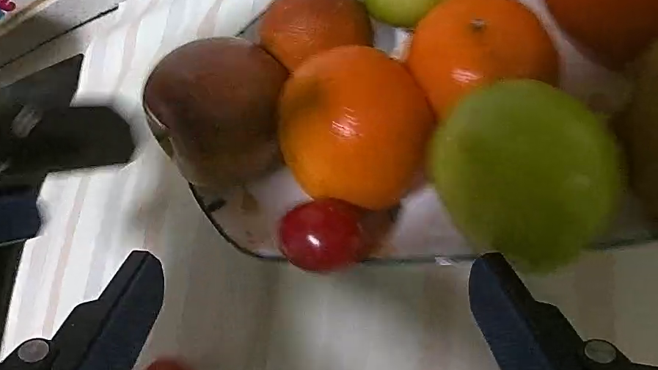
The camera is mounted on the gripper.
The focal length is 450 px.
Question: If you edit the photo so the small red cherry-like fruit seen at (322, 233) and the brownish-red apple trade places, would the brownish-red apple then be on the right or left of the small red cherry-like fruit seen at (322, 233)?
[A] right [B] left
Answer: [A]

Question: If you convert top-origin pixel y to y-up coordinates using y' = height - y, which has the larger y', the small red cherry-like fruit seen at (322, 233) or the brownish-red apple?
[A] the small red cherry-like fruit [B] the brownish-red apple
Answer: [B]

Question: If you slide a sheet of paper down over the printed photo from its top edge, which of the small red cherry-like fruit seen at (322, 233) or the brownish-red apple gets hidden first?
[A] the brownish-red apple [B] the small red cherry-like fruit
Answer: [A]

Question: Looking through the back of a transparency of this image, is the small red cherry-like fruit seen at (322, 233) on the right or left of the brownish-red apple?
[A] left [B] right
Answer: [A]

